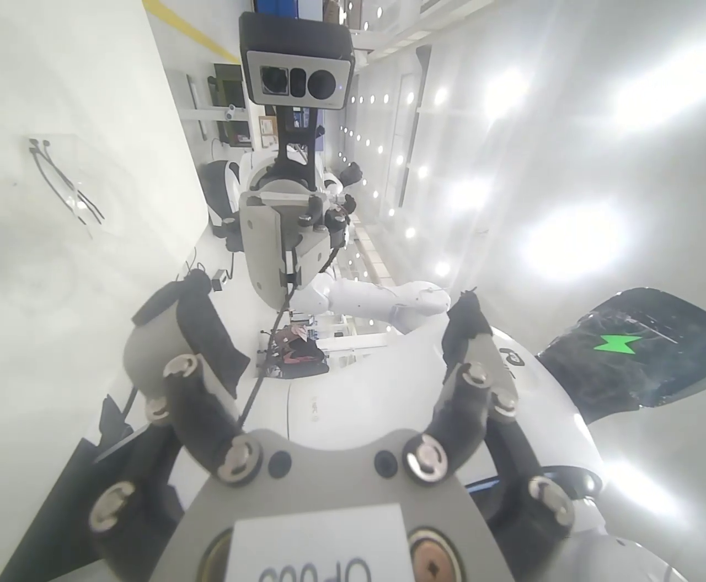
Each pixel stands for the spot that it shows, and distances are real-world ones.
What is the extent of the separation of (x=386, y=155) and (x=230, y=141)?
4557 mm

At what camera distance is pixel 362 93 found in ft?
19.217

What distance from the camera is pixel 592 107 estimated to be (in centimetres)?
281.6

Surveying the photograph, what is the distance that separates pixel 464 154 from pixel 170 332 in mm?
5409

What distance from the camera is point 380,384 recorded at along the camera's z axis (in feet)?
1.280

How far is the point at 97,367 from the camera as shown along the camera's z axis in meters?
0.301

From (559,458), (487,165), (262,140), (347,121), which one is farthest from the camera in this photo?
(347,121)

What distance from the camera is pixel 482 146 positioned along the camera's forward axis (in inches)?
159.54

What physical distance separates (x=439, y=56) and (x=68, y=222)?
657.0 centimetres

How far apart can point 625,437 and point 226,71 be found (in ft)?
19.608

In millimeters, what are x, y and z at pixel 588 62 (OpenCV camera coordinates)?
(2848, -2596, 2817)

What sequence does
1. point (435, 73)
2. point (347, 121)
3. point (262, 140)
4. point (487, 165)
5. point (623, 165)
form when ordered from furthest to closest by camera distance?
point (347, 121) → point (435, 73) → point (487, 165) → point (623, 165) → point (262, 140)

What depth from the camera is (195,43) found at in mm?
2345

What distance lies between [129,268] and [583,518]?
0.670 m

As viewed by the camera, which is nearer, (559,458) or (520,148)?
(559,458)

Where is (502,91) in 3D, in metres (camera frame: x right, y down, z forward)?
(2.451, -2.964, 3.695)

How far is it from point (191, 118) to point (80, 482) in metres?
2.239

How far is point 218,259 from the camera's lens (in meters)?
2.575

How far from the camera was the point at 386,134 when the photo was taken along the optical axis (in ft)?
20.041

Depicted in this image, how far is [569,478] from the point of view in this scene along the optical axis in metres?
0.291

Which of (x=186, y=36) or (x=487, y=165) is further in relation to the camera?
(x=487, y=165)

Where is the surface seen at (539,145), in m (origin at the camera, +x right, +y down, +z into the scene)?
(2.693, -1.937, 3.311)

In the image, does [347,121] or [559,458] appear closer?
[559,458]
